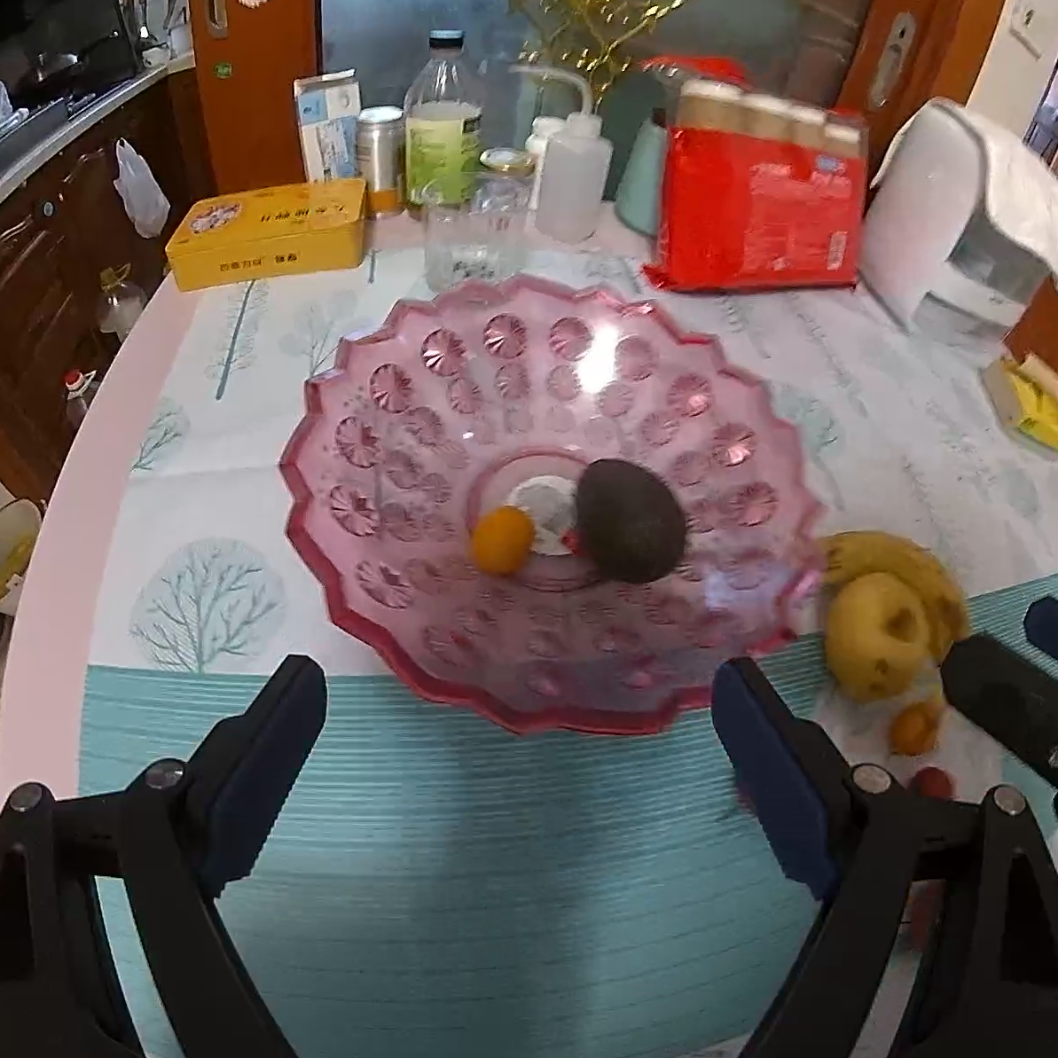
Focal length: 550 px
### Is it untrue that the dark avocado at pixel (629, 522) is not left of the yellow apple at pixel (875, 627)?
Yes.

### When carrying the red package at pixel (760, 201) past obstacles, does the arm need less clearance than with the small orange fruit at pixel (503, 540)?
No.

### If a flashlight at the yellow apple at pixel (875, 627) were aimed straight at the small orange fruit at pixel (503, 540), which way across the photo would its beam point, right or left?
Left.

### Which side, right or left, should the arm veer to deliberately nudge the yellow tin at pixel (272, 234)?
Left.

